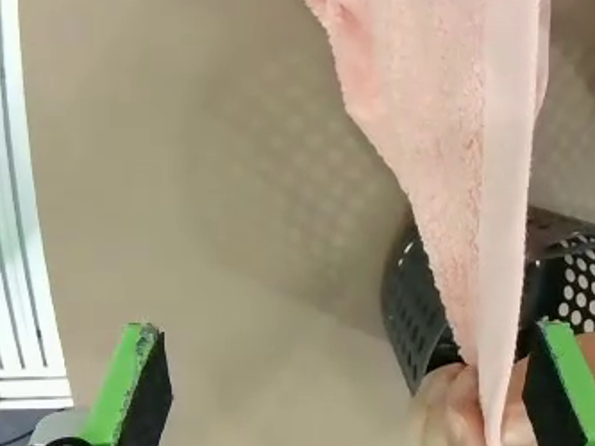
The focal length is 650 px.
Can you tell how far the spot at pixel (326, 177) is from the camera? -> The camera is 60.2 centimetres from the spot at pixel (326, 177).
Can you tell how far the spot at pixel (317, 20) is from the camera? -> The camera is 55.7 centimetres from the spot at pixel (317, 20).
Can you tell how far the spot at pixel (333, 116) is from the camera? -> The camera is 58.6 centimetres from the spot at pixel (333, 116).
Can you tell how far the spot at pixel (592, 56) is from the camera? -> The camera is 61.2 centimetres from the spot at pixel (592, 56).
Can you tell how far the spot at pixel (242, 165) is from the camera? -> The camera is 58.5 centimetres from the spot at pixel (242, 165).
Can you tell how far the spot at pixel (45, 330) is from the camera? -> The camera is 75.1 centimetres from the spot at pixel (45, 330).
